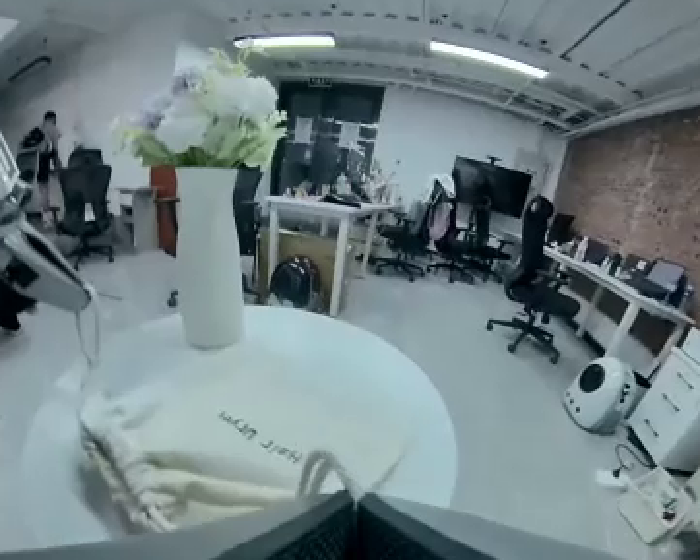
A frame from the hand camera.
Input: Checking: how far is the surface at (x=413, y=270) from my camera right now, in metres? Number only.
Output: 3.601
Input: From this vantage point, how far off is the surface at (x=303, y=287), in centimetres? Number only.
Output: 189.3
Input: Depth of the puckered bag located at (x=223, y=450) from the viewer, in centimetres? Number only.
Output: 22.1
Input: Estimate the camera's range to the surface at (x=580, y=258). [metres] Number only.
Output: 2.371
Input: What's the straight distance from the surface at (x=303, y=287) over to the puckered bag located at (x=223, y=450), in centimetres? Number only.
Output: 168.5
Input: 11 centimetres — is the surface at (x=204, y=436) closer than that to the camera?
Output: no
